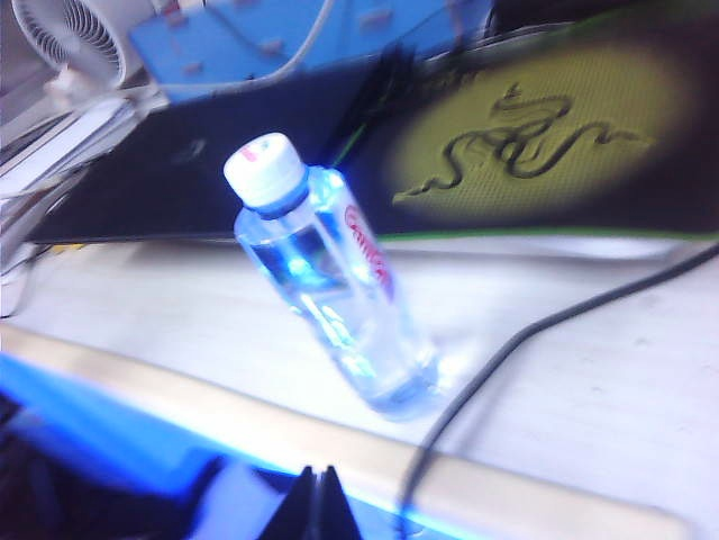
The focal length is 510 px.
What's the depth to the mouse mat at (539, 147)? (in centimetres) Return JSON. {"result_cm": 33.2}
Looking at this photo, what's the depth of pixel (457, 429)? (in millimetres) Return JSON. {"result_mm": 287}
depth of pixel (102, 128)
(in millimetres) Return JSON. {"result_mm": 816}
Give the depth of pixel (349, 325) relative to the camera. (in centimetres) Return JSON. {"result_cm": 25.0}
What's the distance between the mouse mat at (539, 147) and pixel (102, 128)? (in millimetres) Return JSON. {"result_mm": 732}
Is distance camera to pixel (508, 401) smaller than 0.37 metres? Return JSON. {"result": true}
